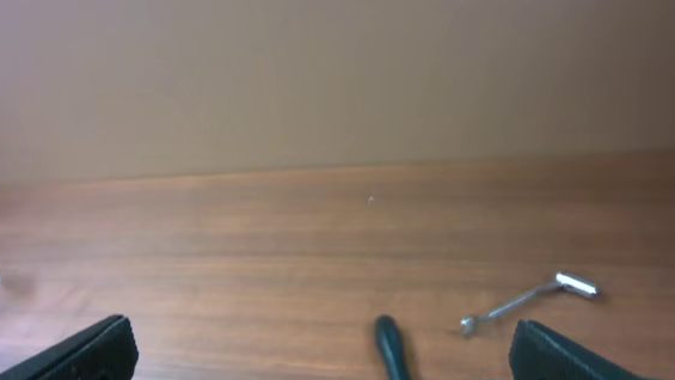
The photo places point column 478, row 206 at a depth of fifty-one centimetres.
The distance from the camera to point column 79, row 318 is forty-one centimetres.
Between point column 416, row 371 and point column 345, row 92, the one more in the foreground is point column 416, row 371.
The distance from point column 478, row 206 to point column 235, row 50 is forty-one centimetres.
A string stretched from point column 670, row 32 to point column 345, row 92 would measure forty-one centimetres.
